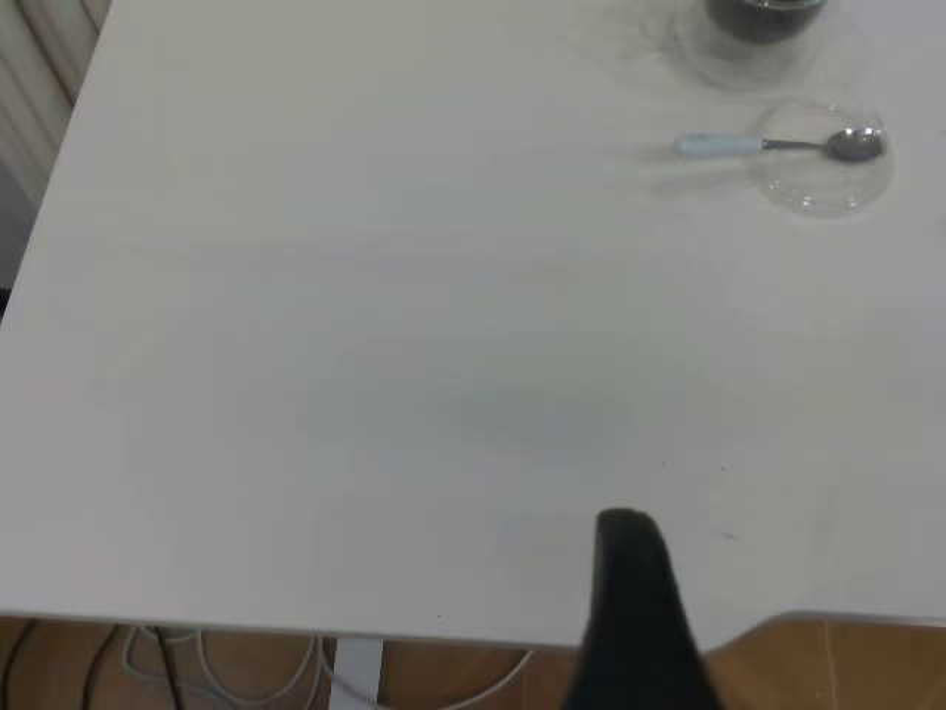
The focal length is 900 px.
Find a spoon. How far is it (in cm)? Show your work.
Position in the image: (852, 144)
Endpoints: (677, 152), (883, 144)
Span in pixels = √((883 − 677)² + (152 − 144)²) = 206 px
Actual span ≈ 12.6 cm
Distance from the camera = focal length × actual span ÷ span in pixels = 900 × 12.6 ÷ 206 = 55.0 cm
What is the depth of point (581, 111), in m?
0.585
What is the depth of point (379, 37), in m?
0.613
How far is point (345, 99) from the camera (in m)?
0.592
